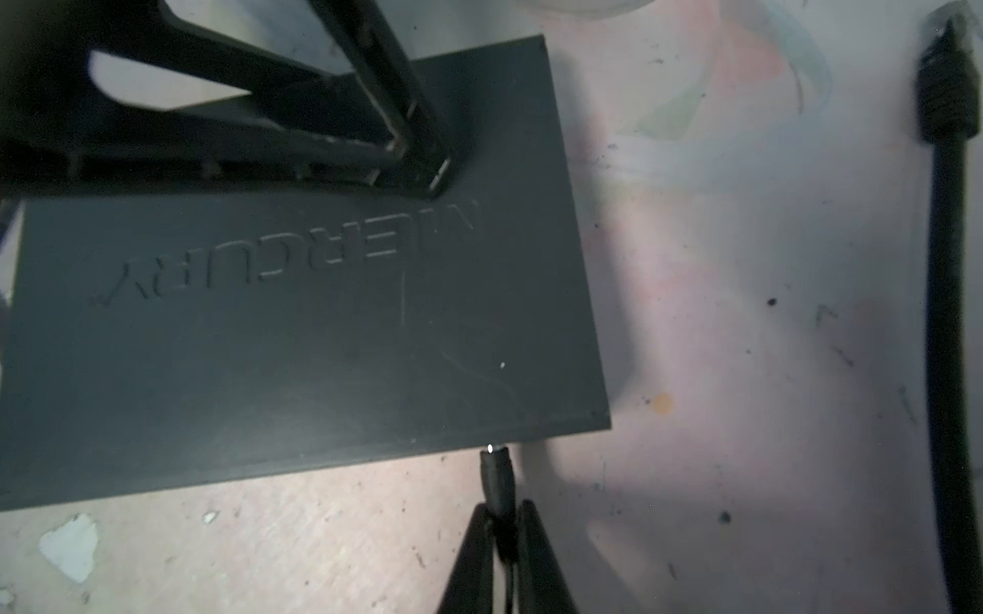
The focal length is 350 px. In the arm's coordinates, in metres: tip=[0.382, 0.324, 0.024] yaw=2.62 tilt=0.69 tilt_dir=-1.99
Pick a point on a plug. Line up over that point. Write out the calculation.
Plug: pixel (495, 476)
Going straight down, the gripper lands at: (498, 510)
Error right in the picture ≈ 0.001 m
Error up in the picture ≈ 0.011 m
Picture right, in the arm's axes = (cos(yaw), sin(yaw)) = (cos(2.62), sin(2.62)) = (-0.867, 0.498)
Picture up, in the arm's axes = (-sin(yaw), cos(yaw)) = (-0.498, -0.867)
Move = error right * picture right + error up * picture up = 0.001 * (-0.867, 0.498) + 0.011 * (-0.498, -0.867) = (-0.006, -0.009) m
Target = tip + move = (0.382, 0.324) + (-0.006, -0.009) = (0.376, 0.315) m
Length of the move = sqrt((-0.006)^2 + (-0.009)^2) = 0.011 m
Lined up to begin with (within 0.02 m)? 0.011 < 0.02, so yes
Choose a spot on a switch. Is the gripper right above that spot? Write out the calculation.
Switch: pixel (297, 329)
Going straight down, the gripper lands at: (498, 510)
Error right in the picture ≈ -0.052 m
Error up in the picture ≈ 0.047 m
Picture right, in the arm's axes = (cos(yaw), sin(yaw)) = (cos(2.62), sin(2.62)) = (-0.867, 0.498)
Picture up, in the arm's axes = (-sin(yaw), cos(yaw)) = (-0.498, -0.867)
Move = error right * picture right + error up * picture up = -0.052 * (-0.867, 0.498) + 0.047 * (-0.498, -0.867) = (0.022, -0.067) m
Target = tip + move = (0.382, 0.324) + (0.022, -0.067) = (0.404, 0.257) m
Length of the move = sqrt(0.022^2 + (-0.067)^2) = 0.071 m
Lined up (within 0.02 m)? 0.071 >= 0.02, so no
